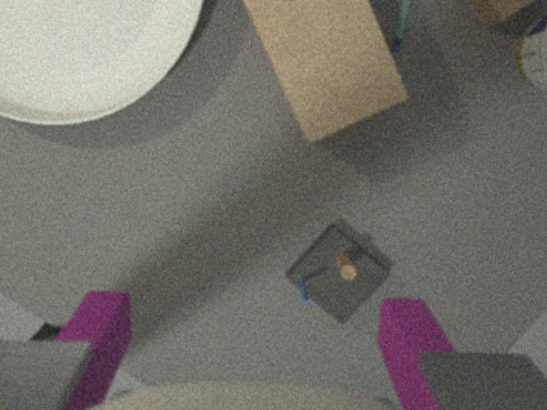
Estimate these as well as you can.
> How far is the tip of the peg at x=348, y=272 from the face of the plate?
0.03 m
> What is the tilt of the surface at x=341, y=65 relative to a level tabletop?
0 deg
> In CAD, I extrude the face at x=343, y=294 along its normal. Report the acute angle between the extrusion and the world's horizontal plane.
90 deg
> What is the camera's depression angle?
76 deg
